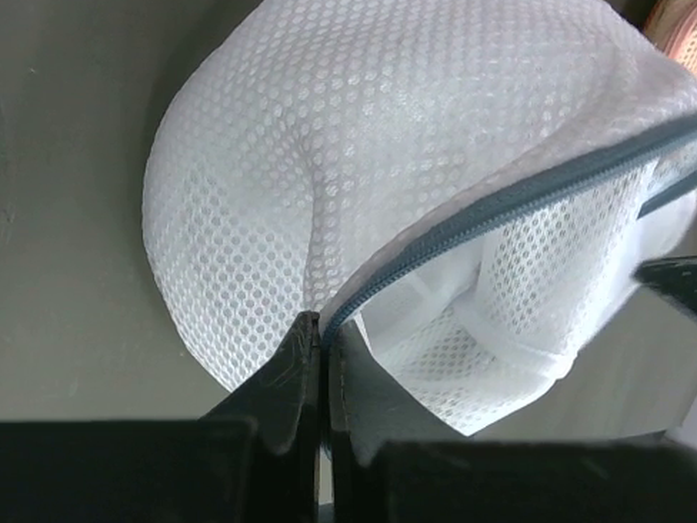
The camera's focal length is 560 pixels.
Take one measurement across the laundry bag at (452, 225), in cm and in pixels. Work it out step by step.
True span ≈ 13.9 cm
Endpoints: (230, 37), (587, 340)
Apparent span = √((587 − 230)² + (340 − 37)²) = 468 px
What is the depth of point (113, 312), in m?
0.193
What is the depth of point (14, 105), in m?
0.153
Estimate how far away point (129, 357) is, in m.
0.203
